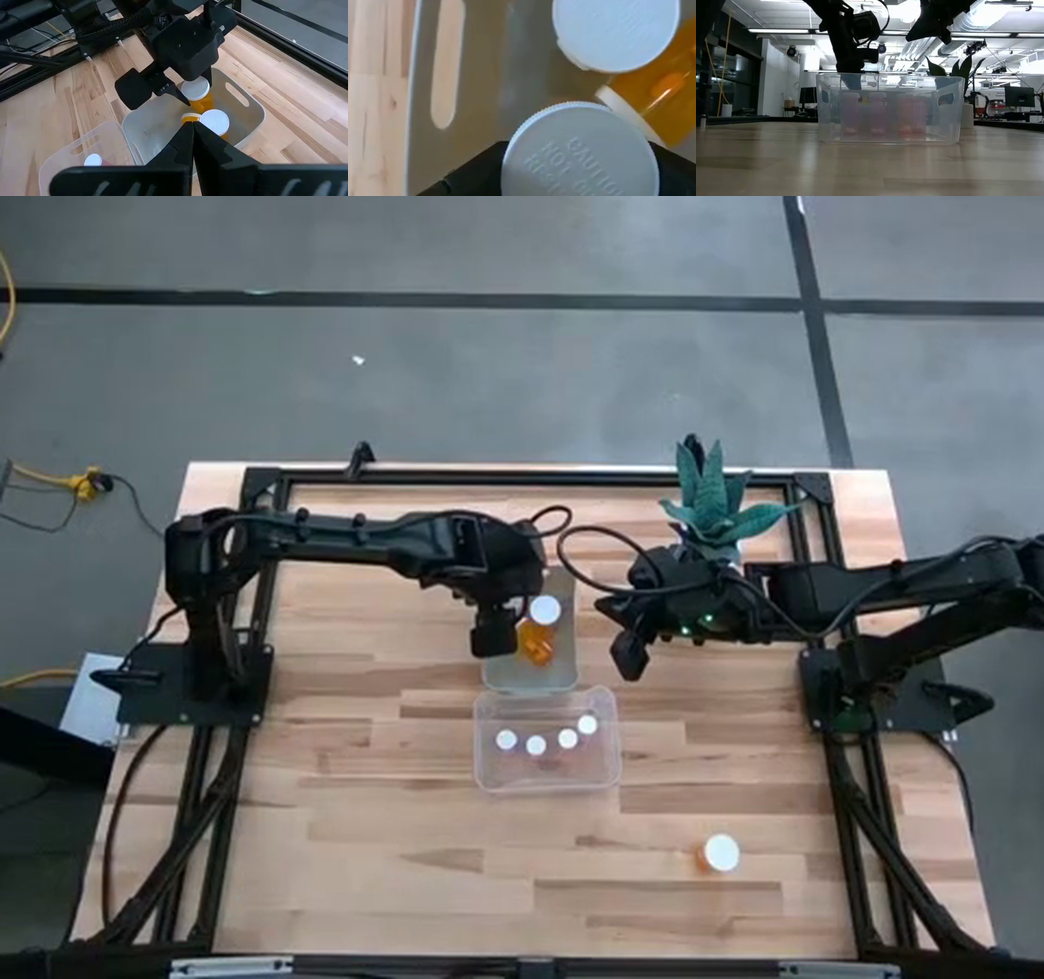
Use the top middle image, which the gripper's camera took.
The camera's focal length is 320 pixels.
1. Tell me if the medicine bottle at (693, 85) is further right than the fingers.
Yes.
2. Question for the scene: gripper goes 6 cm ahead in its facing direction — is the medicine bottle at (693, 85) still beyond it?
No.
